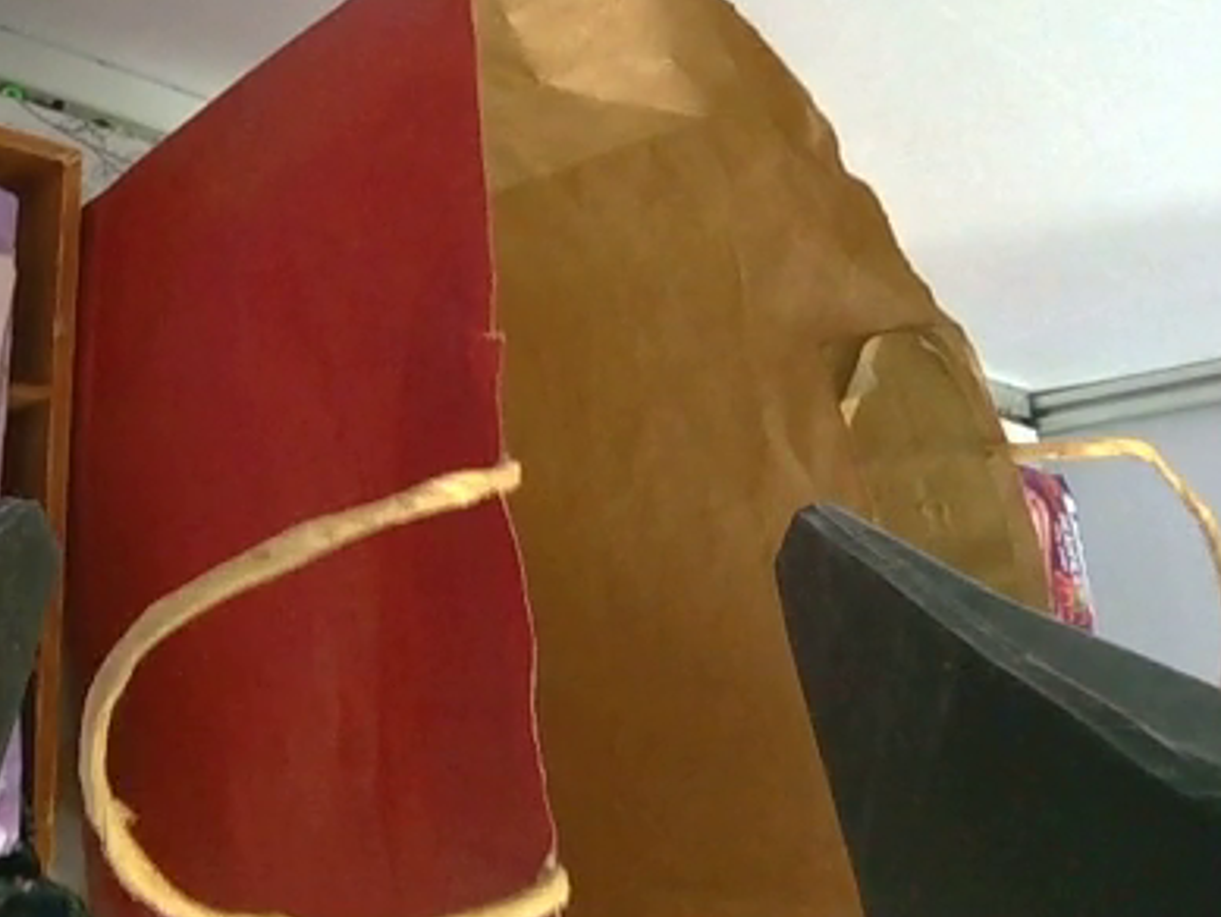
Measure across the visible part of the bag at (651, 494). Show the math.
Actual span ≈ 28.3 cm
Edges: (73, 494), (1018, 494)
Span in the image = 1018 - 73 = 945 px
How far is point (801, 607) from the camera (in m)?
0.142
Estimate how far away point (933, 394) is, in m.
0.354
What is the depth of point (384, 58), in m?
0.266
